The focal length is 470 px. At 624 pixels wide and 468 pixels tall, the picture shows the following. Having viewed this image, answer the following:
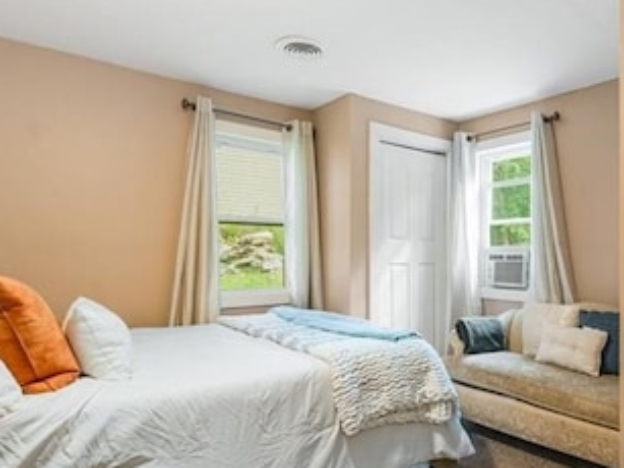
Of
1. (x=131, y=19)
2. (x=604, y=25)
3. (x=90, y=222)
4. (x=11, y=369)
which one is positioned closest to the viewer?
(x=11, y=369)

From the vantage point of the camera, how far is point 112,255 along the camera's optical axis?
360 centimetres

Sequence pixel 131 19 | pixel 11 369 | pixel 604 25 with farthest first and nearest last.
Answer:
pixel 131 19 → pixel 604 25 → pixel 11 369

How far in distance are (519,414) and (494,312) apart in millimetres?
1483

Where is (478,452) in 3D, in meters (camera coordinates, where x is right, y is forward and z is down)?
(1.02, 2.61, 1.33)

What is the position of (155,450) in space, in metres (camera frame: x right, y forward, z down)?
(-0.49, 1.79, 0.75)

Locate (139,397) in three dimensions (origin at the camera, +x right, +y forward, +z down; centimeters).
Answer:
(-55, 183, 57)

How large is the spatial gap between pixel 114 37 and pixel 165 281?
1.57 meters

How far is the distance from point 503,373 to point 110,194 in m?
2.82

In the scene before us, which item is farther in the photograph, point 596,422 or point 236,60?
point 236,60

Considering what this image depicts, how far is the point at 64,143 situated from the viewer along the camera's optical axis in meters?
3.51

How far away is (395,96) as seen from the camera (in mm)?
3743

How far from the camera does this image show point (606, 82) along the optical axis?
9.73 feet

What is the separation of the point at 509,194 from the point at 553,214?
67 centimetres

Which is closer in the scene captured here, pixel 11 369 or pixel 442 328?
pixel 11 369

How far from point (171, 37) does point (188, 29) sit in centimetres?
18

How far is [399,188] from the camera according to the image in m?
4.01

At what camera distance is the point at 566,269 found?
10.3 feet

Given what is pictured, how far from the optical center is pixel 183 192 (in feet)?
12.3

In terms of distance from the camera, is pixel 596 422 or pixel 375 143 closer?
pixel 596 422

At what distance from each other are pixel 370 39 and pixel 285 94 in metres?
1.24

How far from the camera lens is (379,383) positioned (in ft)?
7.06

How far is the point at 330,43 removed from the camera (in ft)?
9.58
